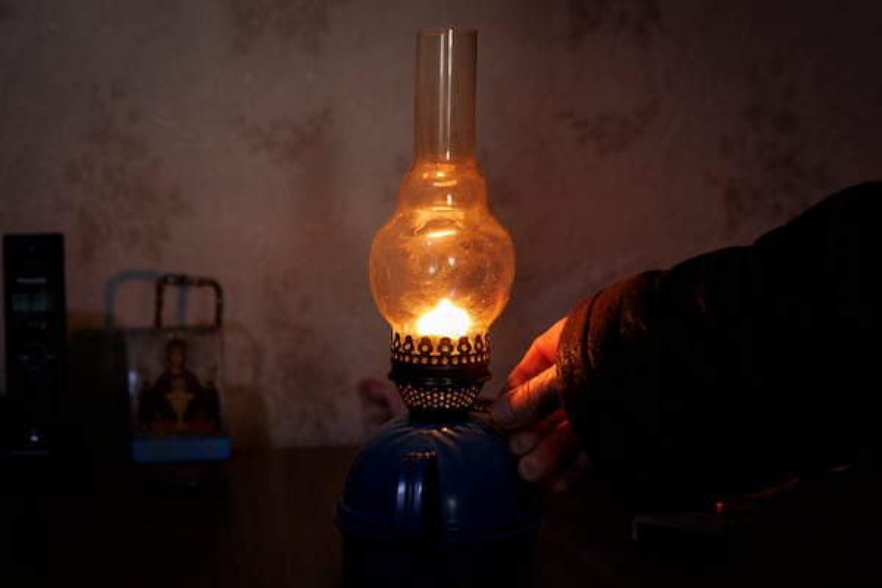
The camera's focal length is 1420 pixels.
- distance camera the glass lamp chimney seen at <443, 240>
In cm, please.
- 86.4 centimeters
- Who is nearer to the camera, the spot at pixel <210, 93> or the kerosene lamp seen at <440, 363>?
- the kerosene lamp seen at <440, 363>
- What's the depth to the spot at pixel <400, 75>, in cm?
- 108.6 centimeters
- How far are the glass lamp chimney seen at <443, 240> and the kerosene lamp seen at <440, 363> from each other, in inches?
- 3.0 inches
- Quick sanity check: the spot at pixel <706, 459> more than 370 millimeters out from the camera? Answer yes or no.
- yes
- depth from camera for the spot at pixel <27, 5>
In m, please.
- 1.028 meters
